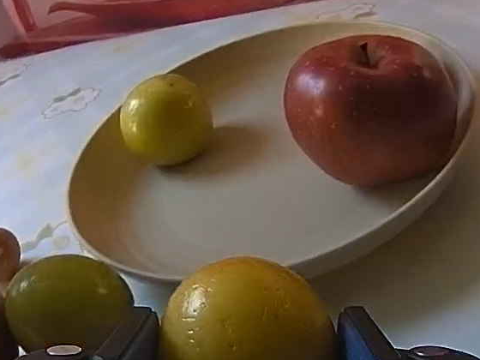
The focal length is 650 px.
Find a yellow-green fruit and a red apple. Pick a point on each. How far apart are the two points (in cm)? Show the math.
Yellow-green fruit: pixel (246, 337), depth ≈ 11.9 cm
Red apple: pixel (370, 105), depth ≈ 23.2 cm
Offset across the image ≈ 7.1 cm
Depth offset = 23.2 − 11.9 = 11.3 cm
Straight-line distance = √(offset across the image² + depth offset²) = √(7.1² + 11.3²) = 13.3 cm
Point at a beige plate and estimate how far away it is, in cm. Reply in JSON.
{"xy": [251, 194], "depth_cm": 29.1}
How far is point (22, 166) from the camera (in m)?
0.393
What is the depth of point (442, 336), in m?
0.204
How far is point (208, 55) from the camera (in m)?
0.373
